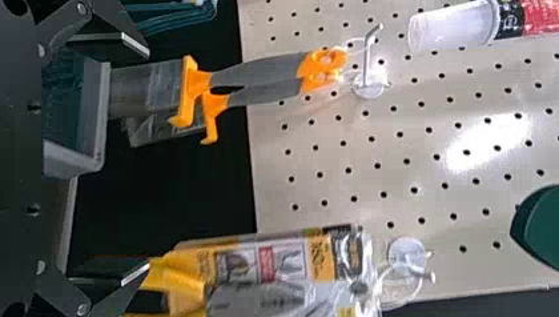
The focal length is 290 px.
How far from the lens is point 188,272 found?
0.191m

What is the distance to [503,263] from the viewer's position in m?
0.248

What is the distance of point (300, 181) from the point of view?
29.5 cm

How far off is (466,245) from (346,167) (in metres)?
0.128

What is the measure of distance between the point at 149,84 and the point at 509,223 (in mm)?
351

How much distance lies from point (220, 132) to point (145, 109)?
97mm

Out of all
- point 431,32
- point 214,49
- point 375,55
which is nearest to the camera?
point 431,32

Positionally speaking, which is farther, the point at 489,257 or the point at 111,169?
the point at 111,169

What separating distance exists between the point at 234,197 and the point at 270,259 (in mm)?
143

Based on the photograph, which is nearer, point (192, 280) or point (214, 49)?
point (192, 280)

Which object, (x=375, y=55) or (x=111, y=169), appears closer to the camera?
(x=375, y=55)

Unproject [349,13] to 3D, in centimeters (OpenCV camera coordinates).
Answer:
(8.3, -17.2, 34.0)

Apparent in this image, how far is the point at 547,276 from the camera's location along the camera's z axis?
242 millimetres

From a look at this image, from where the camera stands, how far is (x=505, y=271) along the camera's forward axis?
247 millimetres

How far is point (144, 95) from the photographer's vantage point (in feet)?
0.866

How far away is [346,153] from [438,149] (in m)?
0.090

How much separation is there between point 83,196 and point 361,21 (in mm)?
411

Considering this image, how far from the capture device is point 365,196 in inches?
11.08

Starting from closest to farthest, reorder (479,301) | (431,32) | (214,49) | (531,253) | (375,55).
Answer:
(531,253)
(431,32)
(479,301)
(375,55)
(214,49)

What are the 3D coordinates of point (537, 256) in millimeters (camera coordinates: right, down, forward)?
(153, 58, 168)

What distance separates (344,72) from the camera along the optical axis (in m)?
0.320

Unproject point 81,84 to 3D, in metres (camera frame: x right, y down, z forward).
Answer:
(-0.180, -0.067, 0.264)

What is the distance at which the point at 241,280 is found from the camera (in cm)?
18.8
